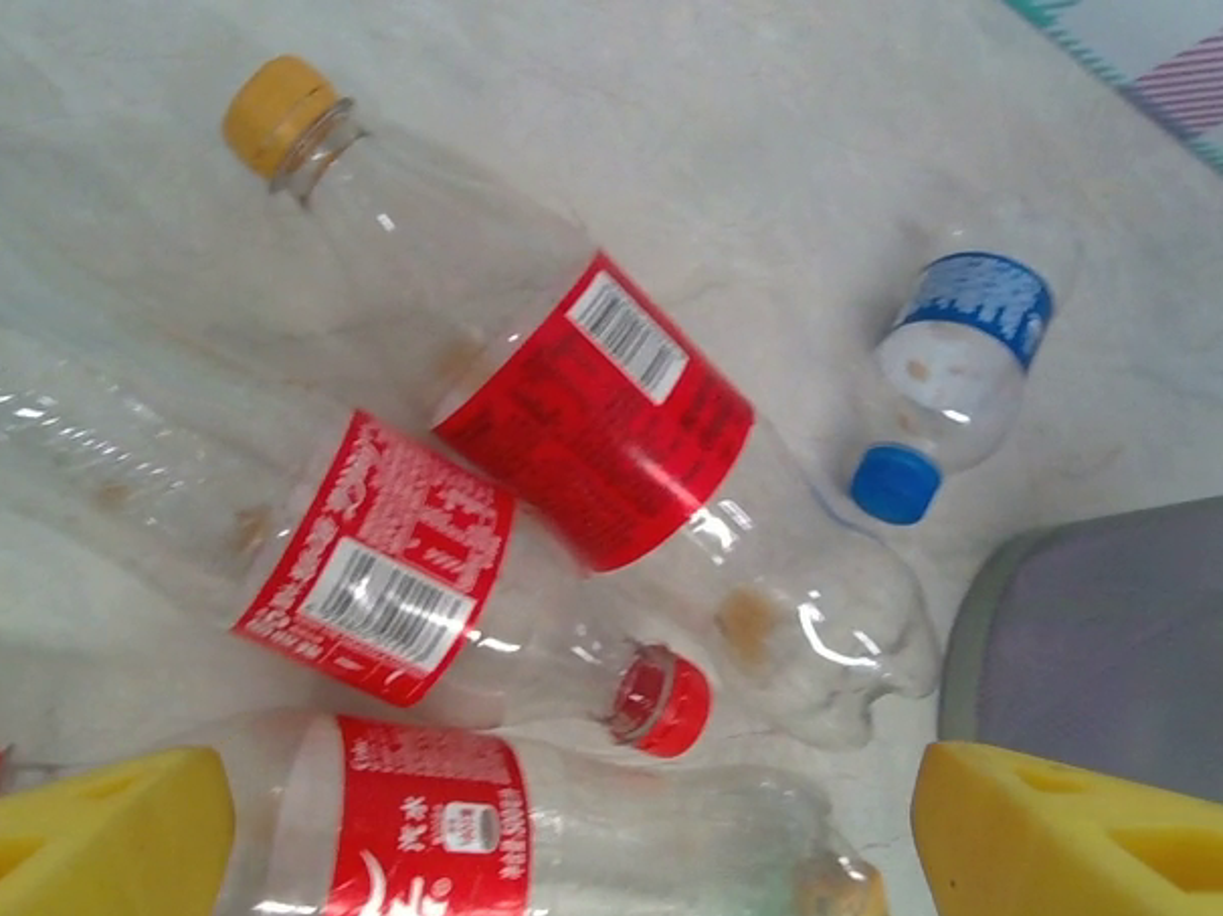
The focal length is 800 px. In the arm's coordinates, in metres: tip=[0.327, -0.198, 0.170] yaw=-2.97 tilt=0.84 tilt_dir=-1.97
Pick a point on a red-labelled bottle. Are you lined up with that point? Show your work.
Red-labelled bottle: at (415, 850)
Where the gripper would land if lowered vertically: (335, 732)
Offset right in the image: about 0.014 m
Offset up in the image: about -0.024 m
Image right, in the arm's axes = (cos(yaw), sin(yaw)) = (cos(-2.97), sin(-2.97)) = (-0.985, -0.171)
Image up, in the arm's axes = (-sin(yaw), cos(yaw)) = (0.171, -0.985)
Move = offset right * image right + offset up * image up = 0.014 * (-0.985, -0.171) + (-0.024) * (0.171, -0.985) = (-0.018, 0.021) m
New position = tip + move = (0.327, -0.198) + (-0.018, 0.021) = (0.309, -0.177) m
Length of the move = sqrt((-0.018)^2 + 0.021^2) = 0.028 m
Lined up (within 0.02 m)? 0.028 >= 0.02, so no
